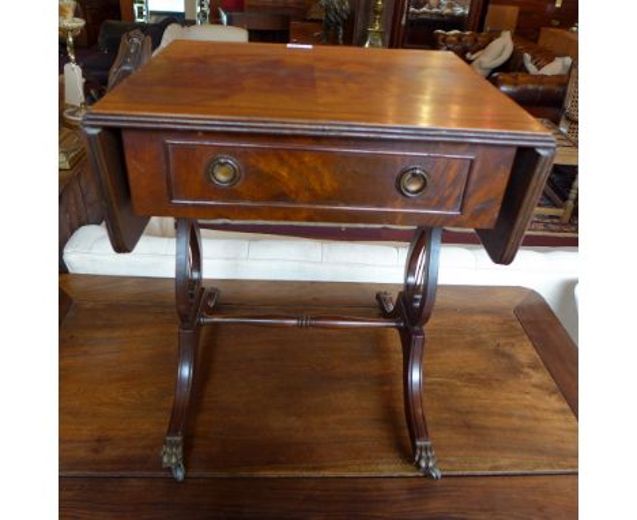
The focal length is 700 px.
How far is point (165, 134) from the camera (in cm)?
78.9
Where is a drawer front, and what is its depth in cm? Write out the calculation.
Location: (316, 179)
Endpoints: (128, 173), (504, 187)
Size in pixels = sqrt((504 - 128)^2 + (187 - 173)^2) = 376 px
Physical size: about 44.3 cm
Depth = focal length * physical size / size in pixels = 700 * 44.3 / 376 = 82.5 cm
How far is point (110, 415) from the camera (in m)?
1.034
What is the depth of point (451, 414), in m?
1.086
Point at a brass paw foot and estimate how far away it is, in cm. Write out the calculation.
Location: (174, 456)
Endpoints: (172, 437), (177, 481)
Size in pixels = sqrt((177 - 172)^2 + (481 - 437)^2) = 44 px
Physical size: about 6.0 cm
Depth = focal length * physical size / size in pixels = 700 * 6.0 / 44 = 95.5 cm
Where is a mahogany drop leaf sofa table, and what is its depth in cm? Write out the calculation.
Location: (316, 172)
Endpoints: (91, 164), (545, 180)
Size in pixels = sqrt((545 - 91)^2 + (180 - 164)^2) = 454 px
Physical size: about 53.8 cm
Depth = focal length * physical size / size in pixels = 700 * 53.8 / 454 = 83.0 cm
